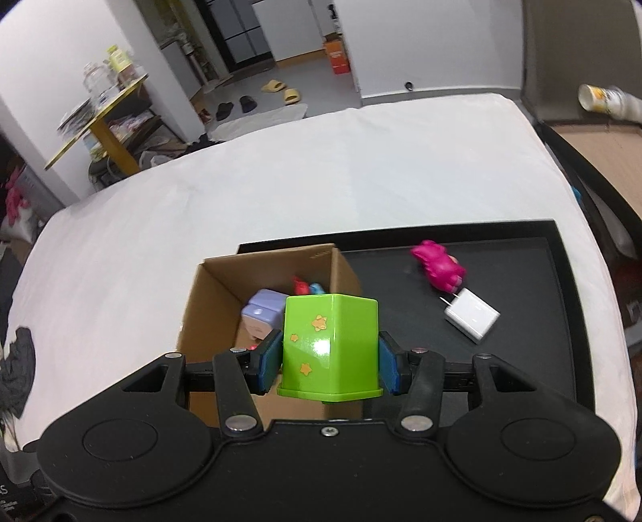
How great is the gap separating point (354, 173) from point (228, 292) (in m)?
0.279

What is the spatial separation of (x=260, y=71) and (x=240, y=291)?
2869 millimetres

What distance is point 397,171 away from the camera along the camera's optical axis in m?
0.449

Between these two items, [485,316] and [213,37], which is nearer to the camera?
[485,316]

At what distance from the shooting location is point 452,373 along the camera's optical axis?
3.45 inches

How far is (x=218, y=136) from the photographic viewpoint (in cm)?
171.6

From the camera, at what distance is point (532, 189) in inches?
14.03

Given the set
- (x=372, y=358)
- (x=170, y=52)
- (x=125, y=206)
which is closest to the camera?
(x=372, y=358)

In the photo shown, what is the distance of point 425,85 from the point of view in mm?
1308

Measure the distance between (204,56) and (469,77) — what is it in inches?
107.39

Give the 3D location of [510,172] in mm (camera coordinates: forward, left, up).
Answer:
(384, -277, 145)

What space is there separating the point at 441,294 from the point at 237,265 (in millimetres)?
223

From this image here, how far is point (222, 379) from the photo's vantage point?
0.259 feet

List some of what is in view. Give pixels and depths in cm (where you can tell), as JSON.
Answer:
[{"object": "yellow side table", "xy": [100, 117], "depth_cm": 66.2}, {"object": "black tray", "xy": [522, 361]}, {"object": "pink toy", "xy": [439, 265], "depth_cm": 29.7}, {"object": "white charger", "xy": [472, 315], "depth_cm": 27.4}]

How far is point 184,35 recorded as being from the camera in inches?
82.13

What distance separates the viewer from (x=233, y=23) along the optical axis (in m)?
2.229

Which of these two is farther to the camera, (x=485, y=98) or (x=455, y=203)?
(x=485, y=98)

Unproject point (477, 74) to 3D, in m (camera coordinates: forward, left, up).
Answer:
(1.178, -0.761, 0.999)
